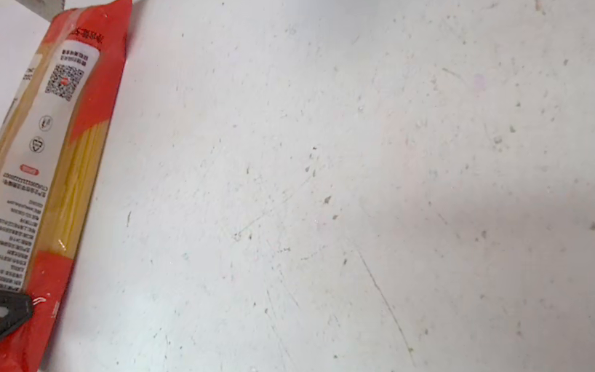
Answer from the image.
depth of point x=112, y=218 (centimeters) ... 32.7
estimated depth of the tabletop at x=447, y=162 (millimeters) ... 223
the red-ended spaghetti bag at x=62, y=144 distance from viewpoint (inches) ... 13.1
